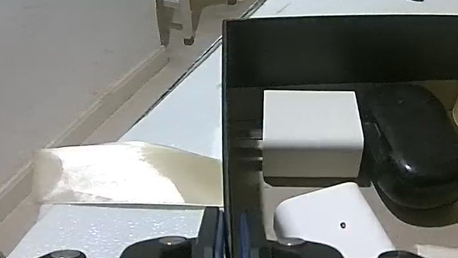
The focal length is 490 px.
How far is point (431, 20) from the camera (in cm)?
25.3
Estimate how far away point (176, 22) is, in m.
1.798
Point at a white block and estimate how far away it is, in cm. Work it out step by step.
Pixel: (310, 130)
Edge pixels: (263, 134), (362, 135)
Apparent size = √((362 − 263)² + (135 − 134)²) = 99 px
True size ≈ 4.9 cm
Depth = focal length × true size ÷ apparent size = 490 × 4.9 ÷ 99 = 24.3 cm
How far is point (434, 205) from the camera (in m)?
0.221
